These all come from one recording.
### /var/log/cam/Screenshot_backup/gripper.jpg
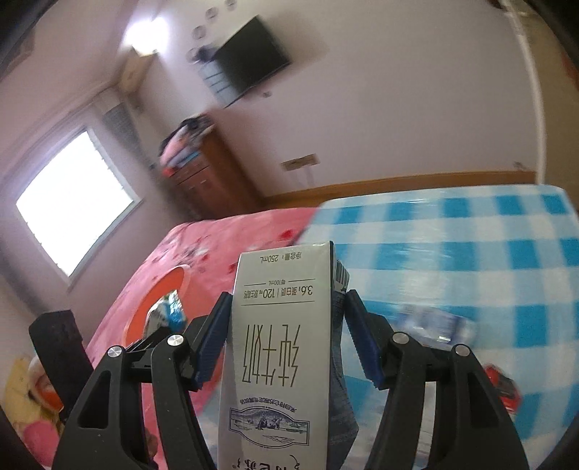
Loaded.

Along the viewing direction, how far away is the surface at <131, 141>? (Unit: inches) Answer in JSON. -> {"result_in": 78.5}
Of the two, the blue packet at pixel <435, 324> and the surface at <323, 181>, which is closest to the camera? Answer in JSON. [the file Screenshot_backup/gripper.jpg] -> {"result": "blue packet at pixel <435, 324>"}
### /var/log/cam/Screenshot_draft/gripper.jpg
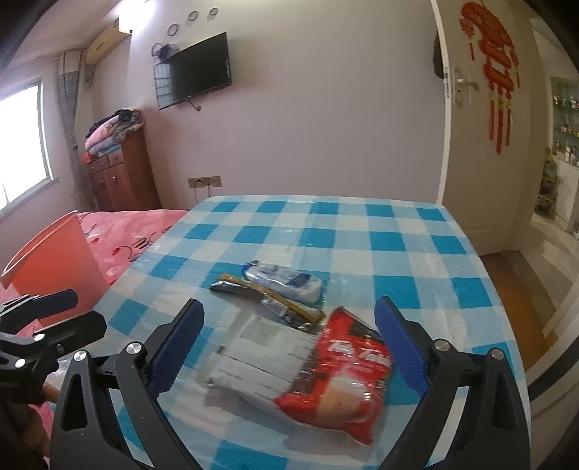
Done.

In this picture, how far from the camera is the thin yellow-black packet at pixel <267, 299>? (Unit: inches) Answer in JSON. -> {"result_in": 9.0}
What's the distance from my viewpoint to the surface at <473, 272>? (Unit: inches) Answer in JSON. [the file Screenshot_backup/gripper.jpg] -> {"result_in": 9.0}
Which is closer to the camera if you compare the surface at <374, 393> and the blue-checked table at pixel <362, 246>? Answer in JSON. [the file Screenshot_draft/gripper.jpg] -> {"result": "surface at <374, 393>"}
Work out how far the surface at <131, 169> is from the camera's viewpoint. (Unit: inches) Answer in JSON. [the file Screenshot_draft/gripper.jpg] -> {"result_in": 61.1}
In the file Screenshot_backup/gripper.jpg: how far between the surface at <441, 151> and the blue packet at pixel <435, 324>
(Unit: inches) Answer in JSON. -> {"result_in": 51.6}
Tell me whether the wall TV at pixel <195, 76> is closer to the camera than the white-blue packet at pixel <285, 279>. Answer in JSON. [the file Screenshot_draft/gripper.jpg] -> {"result": false}
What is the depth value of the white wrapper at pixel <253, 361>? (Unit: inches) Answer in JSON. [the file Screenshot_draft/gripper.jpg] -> {"result_in": 6.4}
